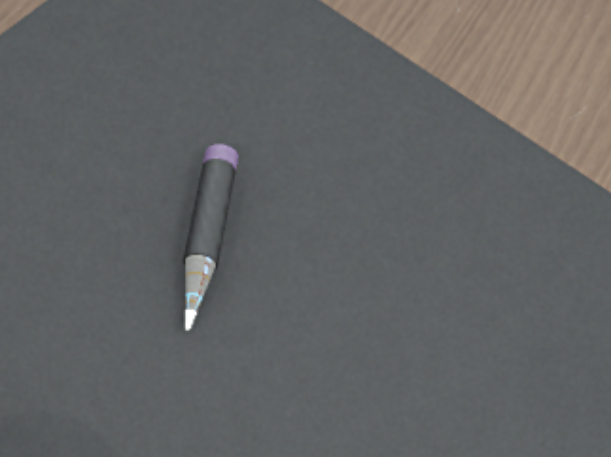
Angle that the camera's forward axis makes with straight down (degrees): 35
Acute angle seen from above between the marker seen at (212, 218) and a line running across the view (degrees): 84
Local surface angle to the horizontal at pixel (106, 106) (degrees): 0
